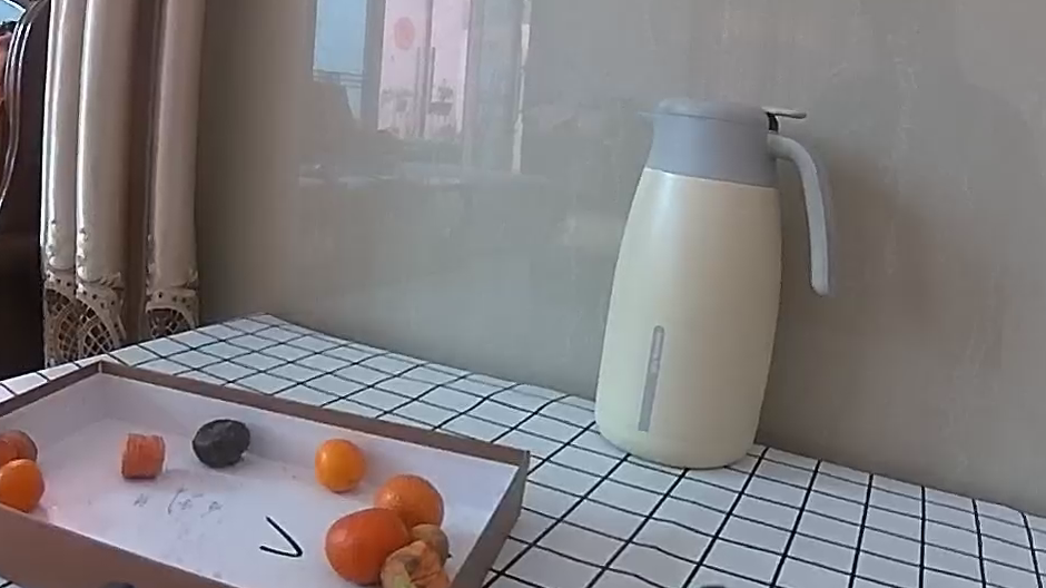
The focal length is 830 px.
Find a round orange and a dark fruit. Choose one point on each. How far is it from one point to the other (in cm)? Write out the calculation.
Round orange: at (405, 495), depth ≈ 46.3 cm
Dark fruit: at (219, 444), depth ≈ 54.1 cm
Offset in the image plane ≈ 12.7 cm
Depth offset = 54.1 − 46.3 = 7.8 cm
Distance = √(offset in the image plane² + depth offset²) = √(12.7² + 7.8²) = 14.9 cm
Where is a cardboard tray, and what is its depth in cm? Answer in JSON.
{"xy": [201, 520], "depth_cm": 48.1}
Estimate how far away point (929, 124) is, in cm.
54.6
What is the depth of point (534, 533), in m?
0.51
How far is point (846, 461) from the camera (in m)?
0.64
